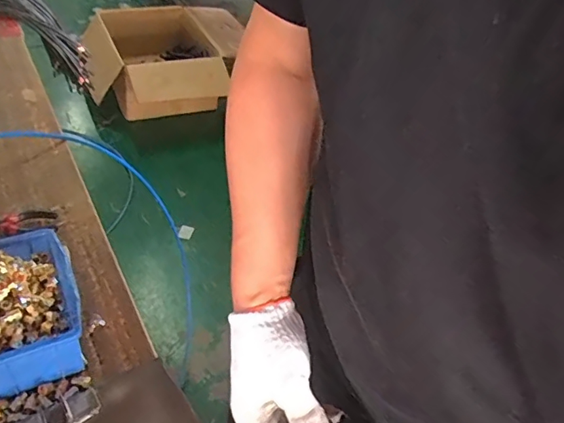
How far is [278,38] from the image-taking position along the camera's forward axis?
1.445 feet

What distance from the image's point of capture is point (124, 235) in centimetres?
185.2

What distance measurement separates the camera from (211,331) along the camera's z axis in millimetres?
1618

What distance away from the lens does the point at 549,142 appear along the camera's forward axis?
0.234 m

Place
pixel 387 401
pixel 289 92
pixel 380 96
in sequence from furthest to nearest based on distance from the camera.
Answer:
pixel 289 92
pixel 387 401
pixel 380 96

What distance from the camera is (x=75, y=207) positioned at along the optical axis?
85.2 centimetres

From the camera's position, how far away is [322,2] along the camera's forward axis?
12.24 inches

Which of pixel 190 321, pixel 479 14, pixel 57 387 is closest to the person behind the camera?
pixel 479 14

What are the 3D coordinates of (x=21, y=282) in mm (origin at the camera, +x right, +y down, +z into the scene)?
(-329, 90, 603)

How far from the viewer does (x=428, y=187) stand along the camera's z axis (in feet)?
0.951

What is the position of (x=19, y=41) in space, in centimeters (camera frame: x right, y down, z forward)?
(-71.8, -46.6, 130.7)

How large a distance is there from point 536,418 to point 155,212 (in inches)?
69.53

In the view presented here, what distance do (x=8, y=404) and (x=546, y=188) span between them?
1.921ft

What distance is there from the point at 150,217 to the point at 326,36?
1.704 m

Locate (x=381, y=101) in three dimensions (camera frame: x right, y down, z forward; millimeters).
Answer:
(52, -60, 291)

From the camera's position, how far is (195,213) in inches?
79.03

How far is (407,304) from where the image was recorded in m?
0.322

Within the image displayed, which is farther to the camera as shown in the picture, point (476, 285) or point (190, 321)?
point (190, 321)

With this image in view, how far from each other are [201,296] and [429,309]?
145.1 cm

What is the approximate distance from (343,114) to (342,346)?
190mm

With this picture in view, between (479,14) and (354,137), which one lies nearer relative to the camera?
(479,14)

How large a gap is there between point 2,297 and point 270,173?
38.0 cm

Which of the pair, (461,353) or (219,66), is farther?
(219,66)
